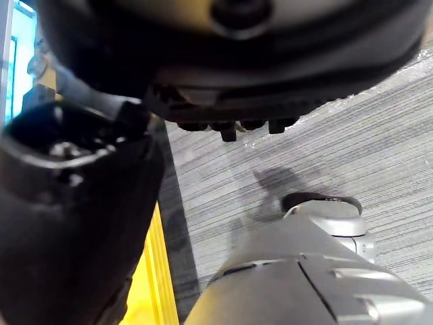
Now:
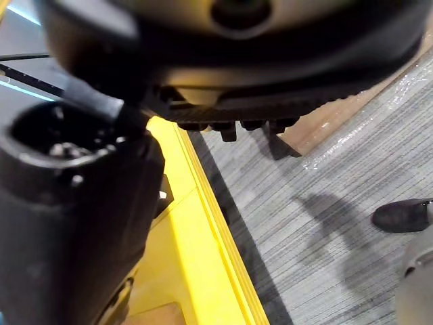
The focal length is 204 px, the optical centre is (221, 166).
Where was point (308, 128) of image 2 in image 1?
hidden
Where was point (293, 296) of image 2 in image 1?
[202, 248]
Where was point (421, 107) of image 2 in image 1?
[355, 117]
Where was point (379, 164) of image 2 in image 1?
[303, 158]
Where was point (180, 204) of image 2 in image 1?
hidden
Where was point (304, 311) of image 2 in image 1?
[207, 260]
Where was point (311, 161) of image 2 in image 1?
[252, 139]
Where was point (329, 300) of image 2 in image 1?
[228, 256]
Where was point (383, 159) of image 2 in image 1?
[307, 154]
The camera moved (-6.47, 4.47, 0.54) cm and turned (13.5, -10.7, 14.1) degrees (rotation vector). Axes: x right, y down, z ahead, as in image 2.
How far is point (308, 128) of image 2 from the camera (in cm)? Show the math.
Match in image 1: hidden, so can't triangulate
Estimated depth ≈ 59.0 cm
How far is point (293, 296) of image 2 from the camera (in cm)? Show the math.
Match in image 1: (202, 248)
Lens distortion: small
Corrected for the turn = (202, 248) rotated by (-13.5, 10.7, -14.1) degrees = (270, 309)
Shift in x = 270 − 293 = -23 px
Pixels from centre = 270 − 221 = 49 px
Depth = (focal length × move right − pixels from centre × move ahead) ÷ shift = (204 × (-6.47) − 49 × 0.54) ÷ (-23) = (-1319.88 − 26.46) ÷ (-23) = -1346.34 ÷ (-23) = 58.5 cm
